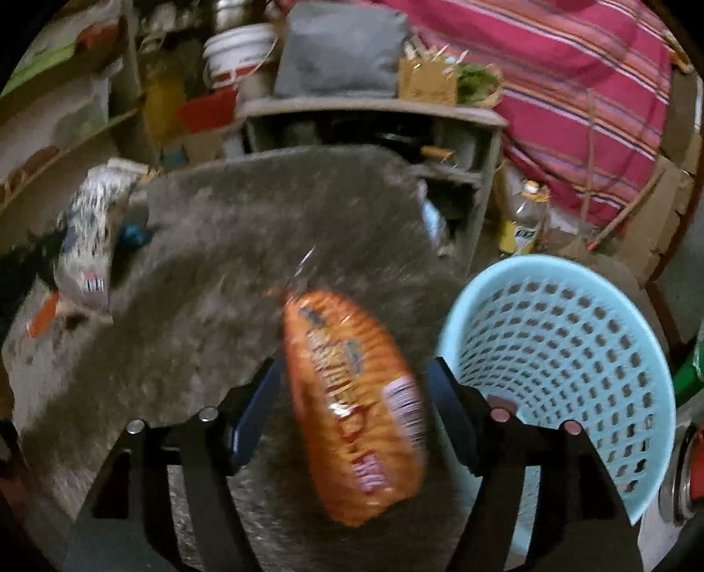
Between the bottle at pixel [524, 220] and the orange snack bag at pixel [352, 405], the one that comes first in depth is the orange snack bag.
Pixel [469, 212] sits 81.0 centimeters from the camera.
The camera sees the light blue basket at pixel [559, 365] at a depth of 25.0 centimeters.
From the viewpoint of this photo, pixel [401, 213] is 26.7 centimeters away.
Pixel [415, 247] sits deeper in the scene than pixel [453, 416], by 14.7 centimeters.
The camera sees pixel [347, 382] at a depth of 12.9 centimeters.
Comparing how far pixel [472, 225] and pixel [585, 322] are from the camera, the nearer is pixel [585, 322].
